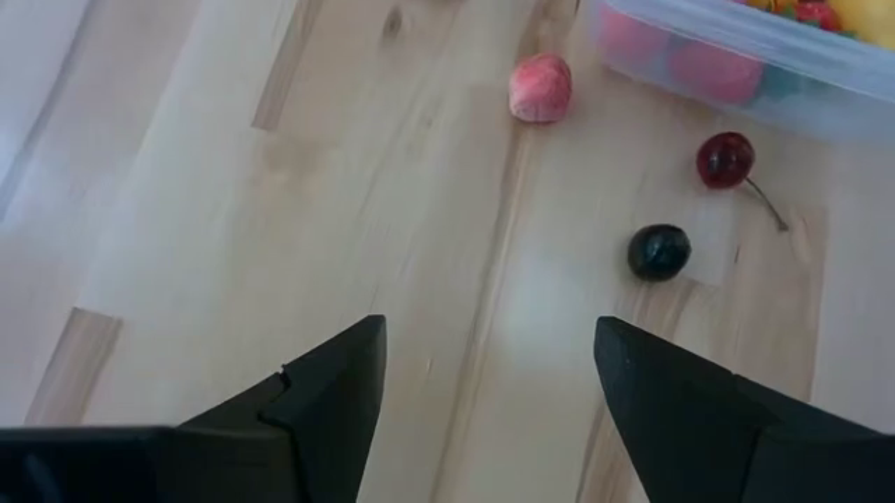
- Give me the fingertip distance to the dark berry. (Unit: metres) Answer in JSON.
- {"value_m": 0.103}
